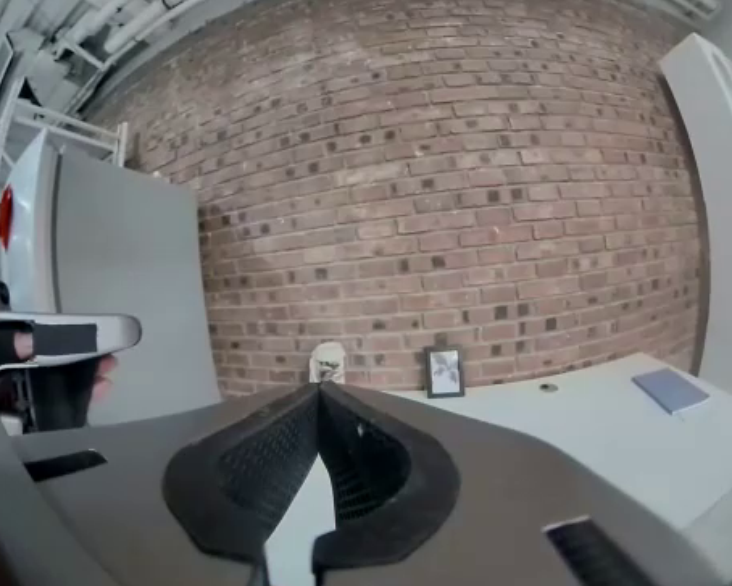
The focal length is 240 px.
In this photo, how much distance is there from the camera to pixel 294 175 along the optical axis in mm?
709

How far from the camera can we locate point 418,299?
73.3 centimetres

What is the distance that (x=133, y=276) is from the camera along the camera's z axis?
44.6 cm

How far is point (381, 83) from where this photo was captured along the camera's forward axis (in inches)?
25.25

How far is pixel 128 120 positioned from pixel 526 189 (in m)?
1.85

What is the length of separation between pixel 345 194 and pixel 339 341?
1.513ft

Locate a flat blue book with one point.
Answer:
(669, 388)

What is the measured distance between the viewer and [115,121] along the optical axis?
0.72 m

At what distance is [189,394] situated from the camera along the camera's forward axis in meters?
0.62

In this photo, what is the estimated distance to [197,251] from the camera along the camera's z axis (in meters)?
0.69

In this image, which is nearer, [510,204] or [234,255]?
[510,204]

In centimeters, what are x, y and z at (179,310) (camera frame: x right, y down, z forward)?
(-56.2, 6.9, 61.3)

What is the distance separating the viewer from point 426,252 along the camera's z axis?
0.71 m

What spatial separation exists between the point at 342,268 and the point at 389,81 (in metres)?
0.65

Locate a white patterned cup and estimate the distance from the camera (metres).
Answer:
(329, 365), 0.660 metres

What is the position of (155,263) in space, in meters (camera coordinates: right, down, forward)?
(-0.580, -0.068, 0.520)

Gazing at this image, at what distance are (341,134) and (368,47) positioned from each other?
376mm
